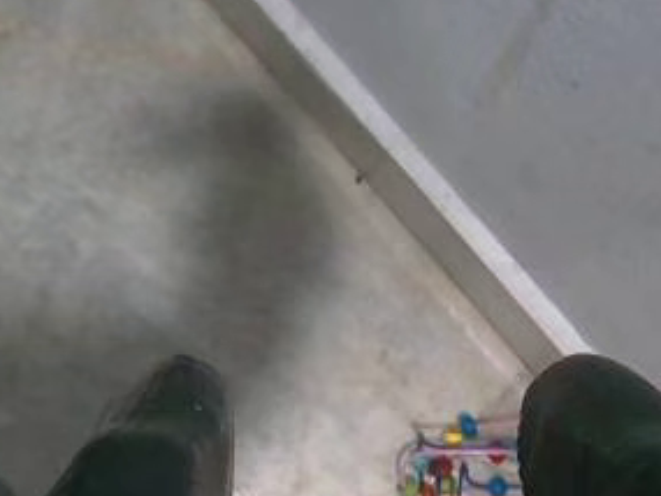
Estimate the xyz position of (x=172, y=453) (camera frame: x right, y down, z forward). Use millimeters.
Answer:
(-12, 16, 72)

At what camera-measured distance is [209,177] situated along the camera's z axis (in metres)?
0.66

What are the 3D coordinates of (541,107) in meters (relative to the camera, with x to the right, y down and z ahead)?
(0.095, -0.062, 0.440)

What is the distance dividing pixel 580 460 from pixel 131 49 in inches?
24.40

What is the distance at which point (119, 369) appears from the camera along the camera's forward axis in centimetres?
63.2

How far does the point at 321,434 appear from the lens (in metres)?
0.64

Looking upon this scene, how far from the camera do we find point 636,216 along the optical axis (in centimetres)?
43.7

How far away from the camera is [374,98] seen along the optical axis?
0.59m

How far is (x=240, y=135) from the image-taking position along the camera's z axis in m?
0.66

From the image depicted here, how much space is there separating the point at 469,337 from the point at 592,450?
582mm

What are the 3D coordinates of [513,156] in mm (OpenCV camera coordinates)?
(93, -46, 493)

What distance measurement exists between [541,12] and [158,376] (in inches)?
13.10

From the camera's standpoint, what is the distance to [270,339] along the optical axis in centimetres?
64.4

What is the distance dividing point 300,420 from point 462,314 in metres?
0.14

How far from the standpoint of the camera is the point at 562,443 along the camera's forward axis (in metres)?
0.09

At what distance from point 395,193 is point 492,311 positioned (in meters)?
0.10

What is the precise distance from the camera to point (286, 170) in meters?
0.66

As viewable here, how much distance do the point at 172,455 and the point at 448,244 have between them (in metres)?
0.56
